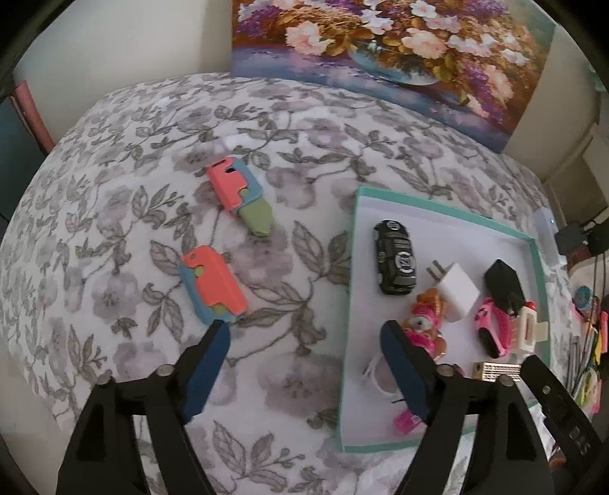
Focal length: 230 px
The spot at pixel 118,302 and the spot at pixel 412,338 differ in depth, and the closer of them is the spot at pixel 412,338.
The 3D distance between the spot at pixel 412,338 and the spot at pixel 443,200 comes to 20.6 cm.
The camera is separated from the spot at pixel 294,419 by 16.0 cm.
